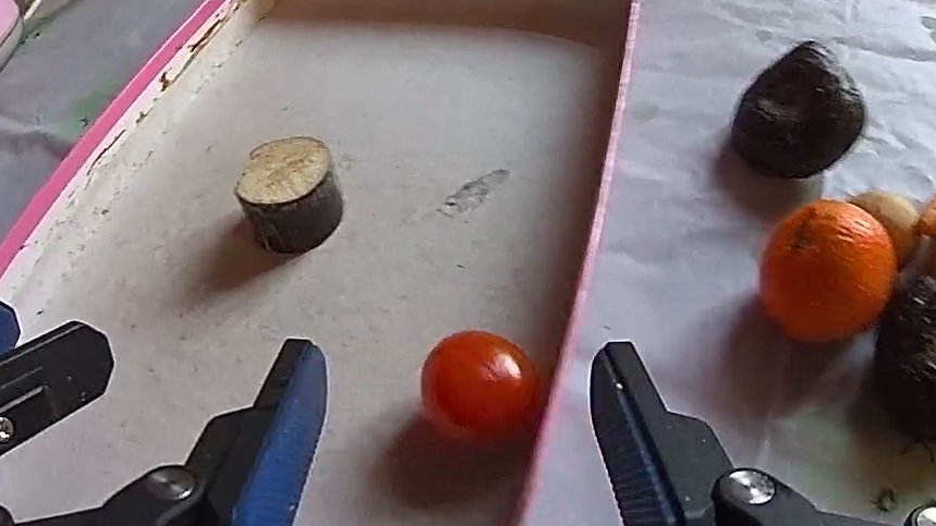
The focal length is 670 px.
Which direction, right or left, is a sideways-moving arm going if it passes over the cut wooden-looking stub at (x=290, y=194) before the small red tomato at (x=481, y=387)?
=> right
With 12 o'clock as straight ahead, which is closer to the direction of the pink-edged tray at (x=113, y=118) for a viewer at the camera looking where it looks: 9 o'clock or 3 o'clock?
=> 9 o'clock
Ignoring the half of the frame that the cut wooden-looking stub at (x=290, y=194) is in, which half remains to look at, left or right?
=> right
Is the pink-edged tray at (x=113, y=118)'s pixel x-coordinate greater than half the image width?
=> no
